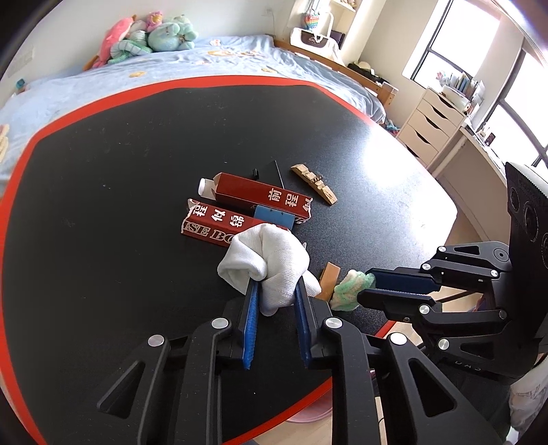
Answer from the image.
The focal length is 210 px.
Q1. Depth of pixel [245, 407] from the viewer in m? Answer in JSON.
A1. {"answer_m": 0.094}

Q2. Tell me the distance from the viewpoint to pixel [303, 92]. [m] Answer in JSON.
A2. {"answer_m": 0.393}

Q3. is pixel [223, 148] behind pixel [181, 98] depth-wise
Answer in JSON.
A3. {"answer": false}

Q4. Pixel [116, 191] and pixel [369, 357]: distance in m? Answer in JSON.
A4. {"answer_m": 0.219}

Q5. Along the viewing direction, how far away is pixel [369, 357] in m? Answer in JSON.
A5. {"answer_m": 0.064}

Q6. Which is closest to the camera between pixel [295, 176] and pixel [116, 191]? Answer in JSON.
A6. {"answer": "pixel [116, 191]"}

